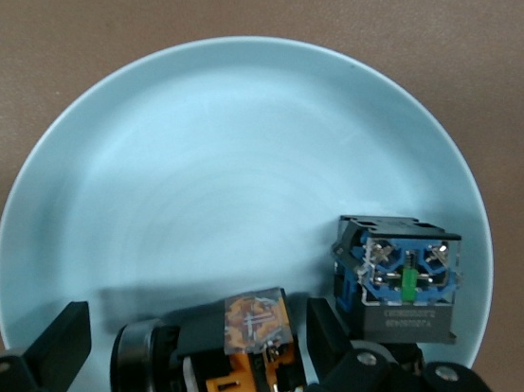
Centering the claw on the blue plate at pixel (x=201, y=126) means moving it 0.2 centimeters right and 8.0 centimeters up.
The straight-line distance between the gripper tips and the orange switch at pixel (x=251, y=334) is 4.3 centimeters.
